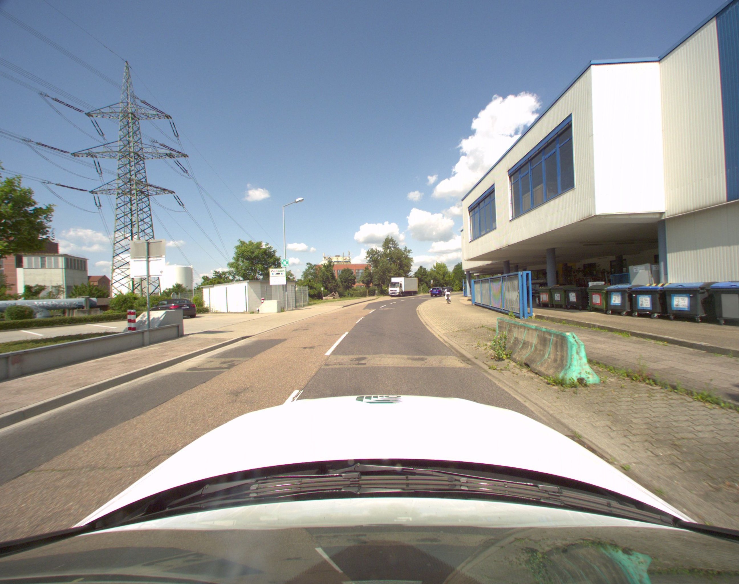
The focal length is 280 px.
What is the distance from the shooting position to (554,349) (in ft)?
15.8

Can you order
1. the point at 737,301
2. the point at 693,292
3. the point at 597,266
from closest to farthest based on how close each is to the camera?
the point at 737,301, the point at 693,292, the point at 597,266

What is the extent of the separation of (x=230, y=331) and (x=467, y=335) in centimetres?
936

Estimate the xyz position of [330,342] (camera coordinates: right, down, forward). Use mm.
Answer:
(-1356, 1565, 8383)

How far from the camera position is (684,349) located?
210 inches

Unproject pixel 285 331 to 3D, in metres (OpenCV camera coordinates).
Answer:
(-3.70, 1.68, 11.43)

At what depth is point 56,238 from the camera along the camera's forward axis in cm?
691

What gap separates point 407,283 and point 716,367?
48290mm

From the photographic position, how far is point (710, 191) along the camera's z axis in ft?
32.6

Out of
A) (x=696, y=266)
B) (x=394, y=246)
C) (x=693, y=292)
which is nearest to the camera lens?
(x=693, y=292)

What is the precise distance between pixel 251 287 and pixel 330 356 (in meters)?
19.5

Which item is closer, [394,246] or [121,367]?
[121,367]

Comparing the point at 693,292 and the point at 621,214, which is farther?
the point at 621,214

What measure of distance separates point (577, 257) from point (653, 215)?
2432 cm

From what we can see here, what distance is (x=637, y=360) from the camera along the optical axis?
15.2 feet

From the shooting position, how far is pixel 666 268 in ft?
39.4

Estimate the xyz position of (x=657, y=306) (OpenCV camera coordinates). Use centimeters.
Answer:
(1139, 66, 1114)

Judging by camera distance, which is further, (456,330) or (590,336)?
(456,330)

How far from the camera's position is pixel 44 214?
681cm

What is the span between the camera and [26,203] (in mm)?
6359

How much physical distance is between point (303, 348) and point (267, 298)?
15920mm

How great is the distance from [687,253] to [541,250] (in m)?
13.1

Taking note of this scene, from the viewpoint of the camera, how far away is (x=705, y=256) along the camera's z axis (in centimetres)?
1049
